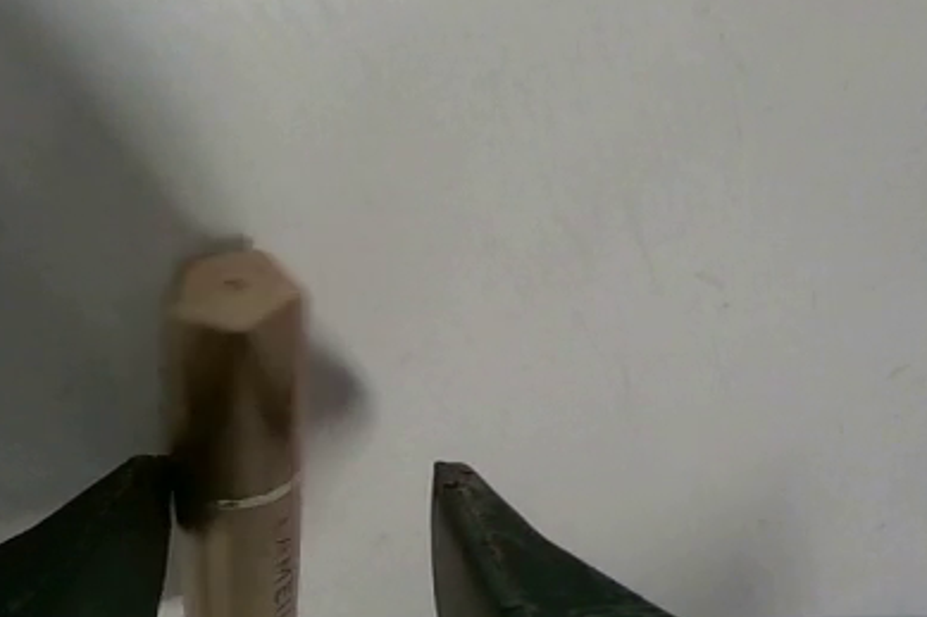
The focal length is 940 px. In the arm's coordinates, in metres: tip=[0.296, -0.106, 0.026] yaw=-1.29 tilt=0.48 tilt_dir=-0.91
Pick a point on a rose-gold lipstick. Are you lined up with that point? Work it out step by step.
Rose-gold lipstick: at (234, 475)
Where the gripper would land: (296, 481)
Error right in the image ≈ -0.011 m
Error up in the image ≈ 0.009 m
Image right, in the arm's axes = (cos(yaw), sin(yaw)) = (cos(-1.29), sin(-1.29)) = (0.277, -0.961)
Image up, in the arm's axes = (-sin(yaw), cos(yaw)) = (0.961, 0.277)
Move = error right × image right + error up × image up = -0.011 × (0.277, -0.961) + 0.009 × (0.961, 0.277) = (0.006, 0.013) m
Goal = tip + move = (0.296, -0.106) + (0.006, 0.013) = (0.302, -0.093) m
Length of the move = √(0.006² + 0.013²) = 0.014 m
Lined up (within 0.02 m)? 0.014 < 0.02, so yes
